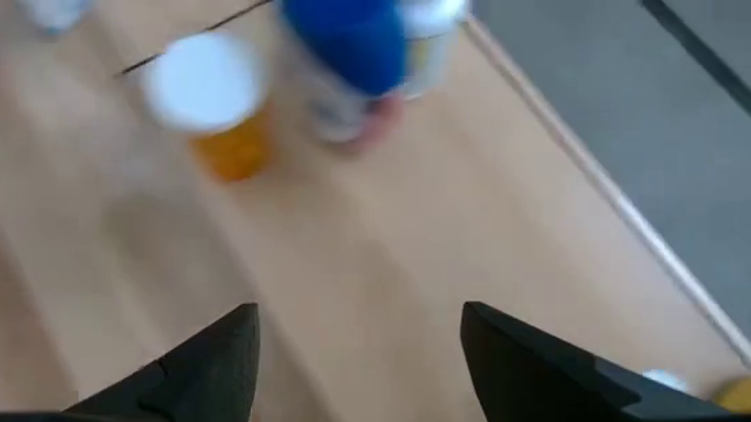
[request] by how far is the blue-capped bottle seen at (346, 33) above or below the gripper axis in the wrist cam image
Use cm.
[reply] up: 7.2 centimetres
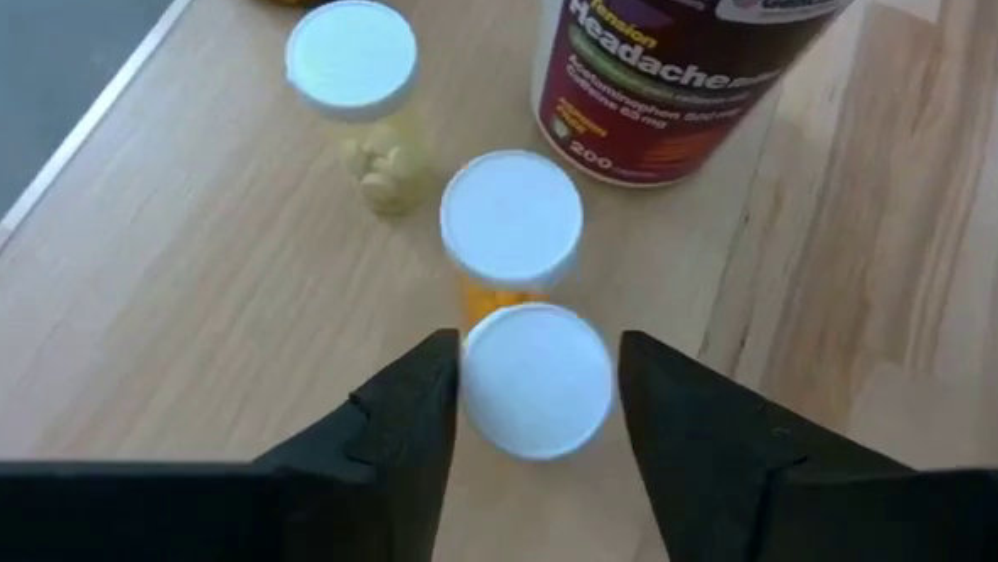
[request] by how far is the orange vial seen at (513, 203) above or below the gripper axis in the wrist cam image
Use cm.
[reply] up: 3.2 centimetres
